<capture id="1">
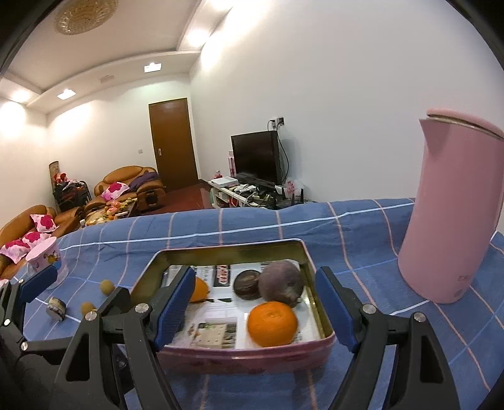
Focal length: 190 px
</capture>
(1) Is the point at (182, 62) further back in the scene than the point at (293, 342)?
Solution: Yes
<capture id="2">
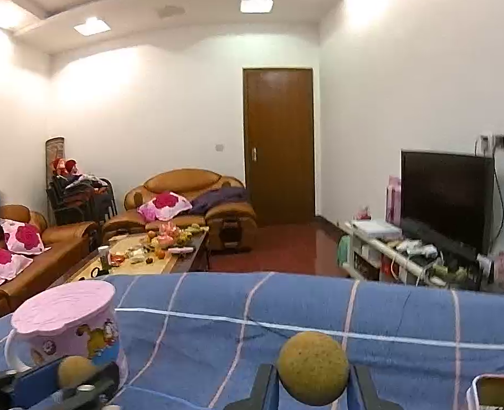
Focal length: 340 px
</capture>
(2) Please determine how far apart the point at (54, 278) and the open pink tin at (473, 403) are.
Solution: 2.685 metres
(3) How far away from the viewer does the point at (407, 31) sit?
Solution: 2.053 metres
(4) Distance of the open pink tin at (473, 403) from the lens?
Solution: 0.138 metres
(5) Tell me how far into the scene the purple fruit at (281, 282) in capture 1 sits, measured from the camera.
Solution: 0.177 metres
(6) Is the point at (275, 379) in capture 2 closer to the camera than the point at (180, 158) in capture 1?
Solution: Yes
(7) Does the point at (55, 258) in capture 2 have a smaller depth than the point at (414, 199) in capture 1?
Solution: No
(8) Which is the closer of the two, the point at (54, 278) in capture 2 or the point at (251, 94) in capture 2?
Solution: The point at (54, 278) in capture 2
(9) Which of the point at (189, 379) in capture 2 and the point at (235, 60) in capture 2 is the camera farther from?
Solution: The point at (235, 60) in capture 2
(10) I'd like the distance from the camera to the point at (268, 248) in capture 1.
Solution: 0.252 metres
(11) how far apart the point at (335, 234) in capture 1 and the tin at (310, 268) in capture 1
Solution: 0.094 metres
